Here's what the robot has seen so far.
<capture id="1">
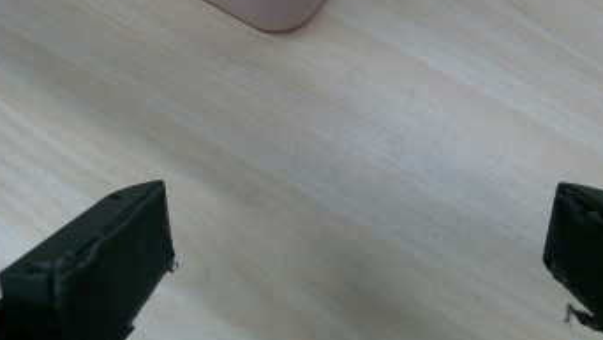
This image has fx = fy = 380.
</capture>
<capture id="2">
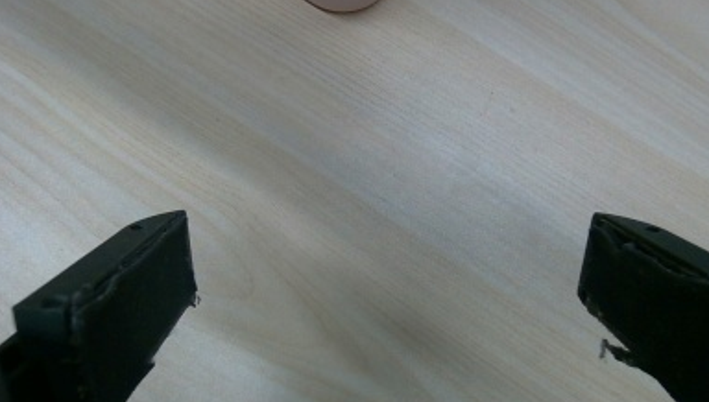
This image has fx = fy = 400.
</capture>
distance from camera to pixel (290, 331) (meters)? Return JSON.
{"value_m": 0.134}
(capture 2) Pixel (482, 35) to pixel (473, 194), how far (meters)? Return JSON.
{"value_m": 0.066}
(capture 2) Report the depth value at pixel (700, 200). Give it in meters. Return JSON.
{"value_m": 0.153}
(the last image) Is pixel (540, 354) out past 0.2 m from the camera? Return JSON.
{"value": false}
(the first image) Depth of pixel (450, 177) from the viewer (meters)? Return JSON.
{"value_m": 0.158}
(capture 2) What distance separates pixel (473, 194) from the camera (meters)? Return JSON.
{"value_m": 0.148}
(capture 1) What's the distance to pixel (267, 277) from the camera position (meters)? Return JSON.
{"value_m": 0.147}
